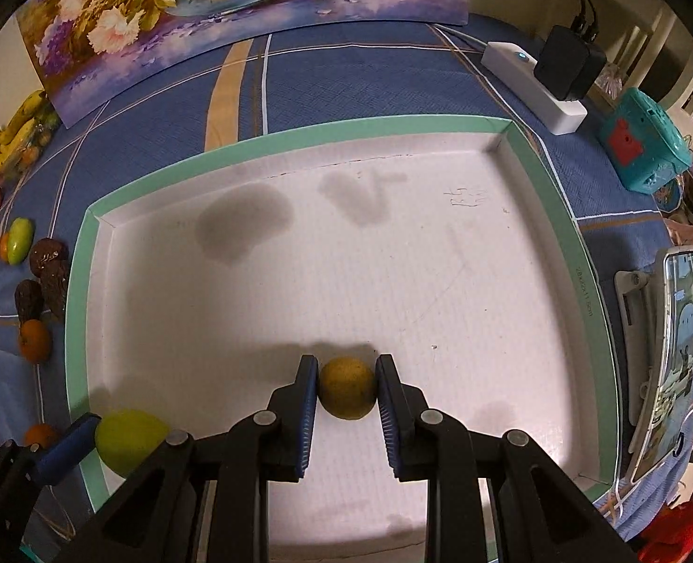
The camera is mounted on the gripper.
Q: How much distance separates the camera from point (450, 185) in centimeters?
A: About 15.6 centimetres.
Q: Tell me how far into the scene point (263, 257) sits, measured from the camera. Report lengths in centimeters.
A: About 14.5 centimetres.
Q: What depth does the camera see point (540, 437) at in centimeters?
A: About 11.1 centimetres.
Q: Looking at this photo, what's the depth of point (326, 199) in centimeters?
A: About 15.5 centimetres.
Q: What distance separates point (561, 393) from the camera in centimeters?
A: About 11.8 centimetres.
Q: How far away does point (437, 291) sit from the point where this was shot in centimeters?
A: About 13.7 centimetres.
